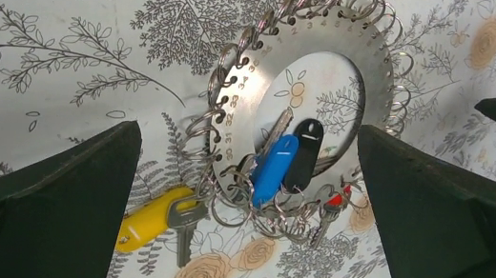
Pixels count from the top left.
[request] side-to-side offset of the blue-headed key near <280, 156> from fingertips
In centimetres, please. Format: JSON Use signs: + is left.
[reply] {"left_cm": -1.9}
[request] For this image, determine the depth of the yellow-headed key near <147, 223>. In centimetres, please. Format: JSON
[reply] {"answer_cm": 19.5}
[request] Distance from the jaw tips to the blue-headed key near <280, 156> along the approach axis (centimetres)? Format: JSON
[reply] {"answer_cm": 2.7}
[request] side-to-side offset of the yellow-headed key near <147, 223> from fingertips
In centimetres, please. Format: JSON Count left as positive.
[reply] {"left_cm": 5.3}
